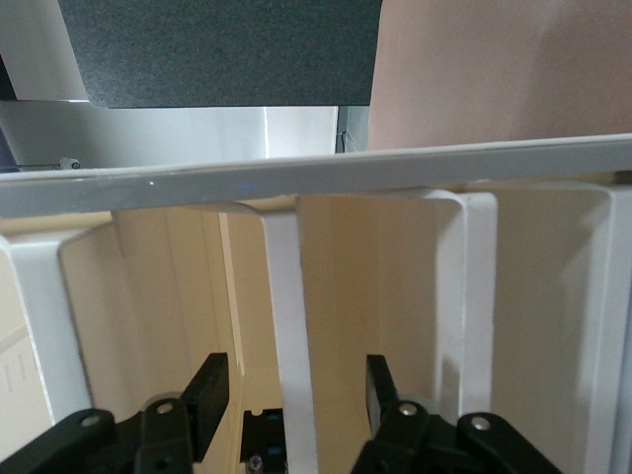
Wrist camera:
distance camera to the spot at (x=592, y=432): 17.2 cm
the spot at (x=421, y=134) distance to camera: 40.0 cm
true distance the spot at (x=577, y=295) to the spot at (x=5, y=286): 25.8 cm
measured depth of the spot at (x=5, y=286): 16.9 cm
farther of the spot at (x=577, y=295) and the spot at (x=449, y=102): the spot at (x=449, y=102)
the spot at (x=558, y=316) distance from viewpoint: 18.5 cm
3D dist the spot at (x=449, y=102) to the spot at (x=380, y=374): 27.9 cm
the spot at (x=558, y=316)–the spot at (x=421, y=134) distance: 26.1 cm
